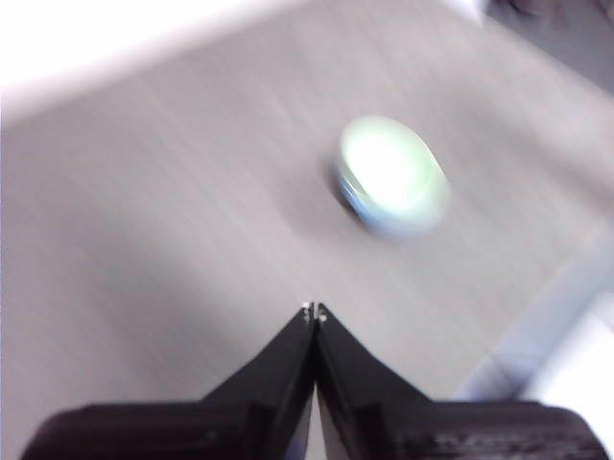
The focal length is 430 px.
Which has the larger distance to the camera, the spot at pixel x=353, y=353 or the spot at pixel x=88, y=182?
spot at pixel x=88, y=182
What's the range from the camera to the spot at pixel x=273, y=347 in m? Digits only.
0.102
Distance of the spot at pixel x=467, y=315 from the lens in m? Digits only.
0.593
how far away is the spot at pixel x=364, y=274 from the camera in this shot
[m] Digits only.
0.618
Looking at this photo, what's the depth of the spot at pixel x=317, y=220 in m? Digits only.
0.666
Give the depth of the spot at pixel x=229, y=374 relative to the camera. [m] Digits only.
0.520
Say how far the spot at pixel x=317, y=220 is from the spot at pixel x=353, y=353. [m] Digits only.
0.569
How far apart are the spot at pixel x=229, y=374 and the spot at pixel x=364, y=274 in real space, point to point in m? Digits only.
0.225
